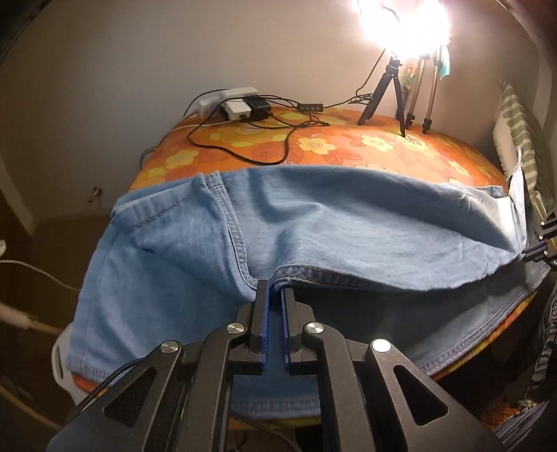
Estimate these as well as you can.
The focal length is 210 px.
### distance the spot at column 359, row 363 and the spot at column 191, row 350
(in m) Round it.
about 0.06 m

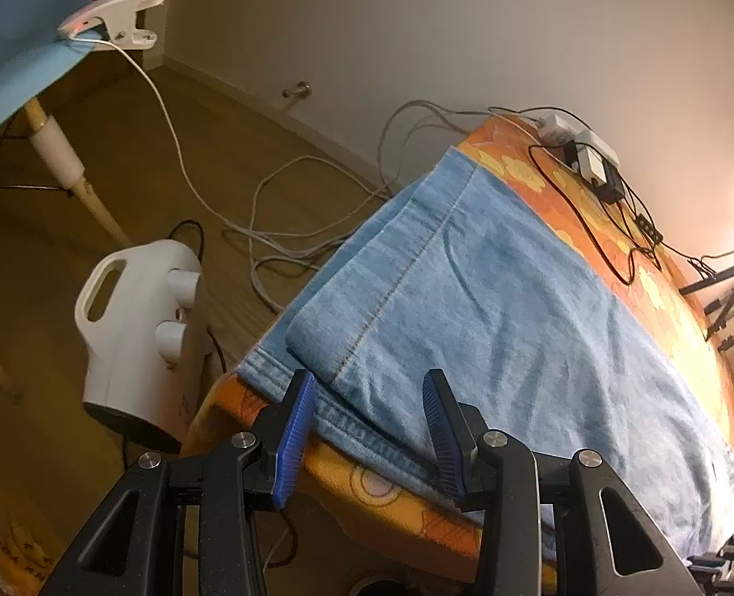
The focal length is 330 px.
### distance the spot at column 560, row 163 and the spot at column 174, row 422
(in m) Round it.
about 0.60 m

